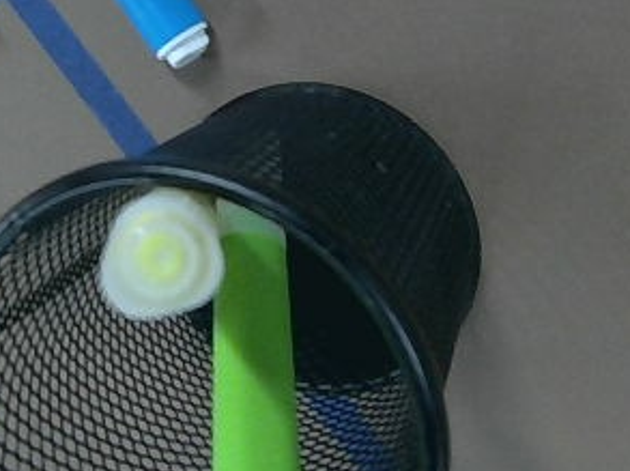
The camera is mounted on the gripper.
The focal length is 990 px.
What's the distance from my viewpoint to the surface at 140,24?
0.237 metres

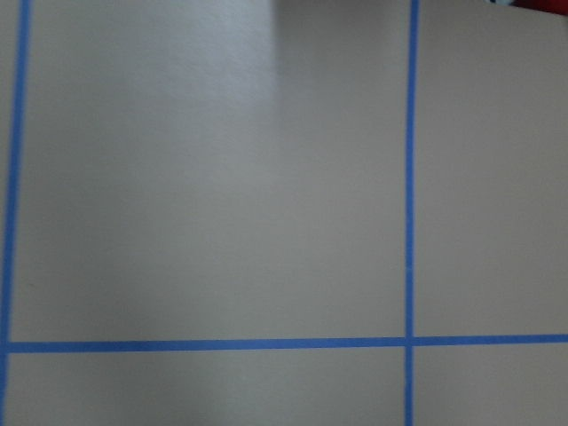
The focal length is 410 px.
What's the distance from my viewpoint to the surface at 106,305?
0.388 metres

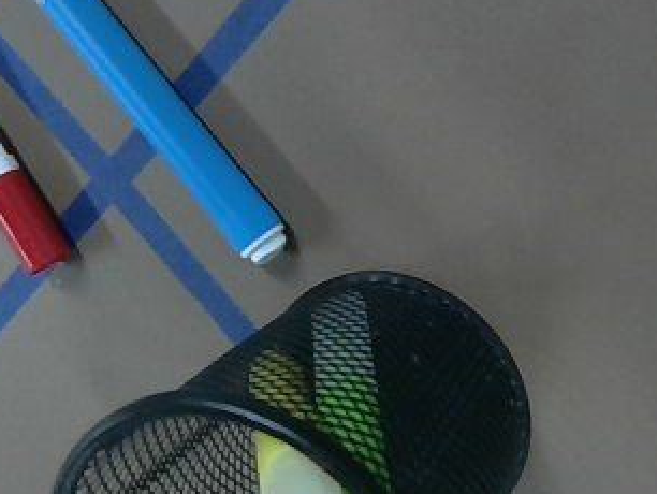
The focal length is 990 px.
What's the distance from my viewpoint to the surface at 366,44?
0.262 metres

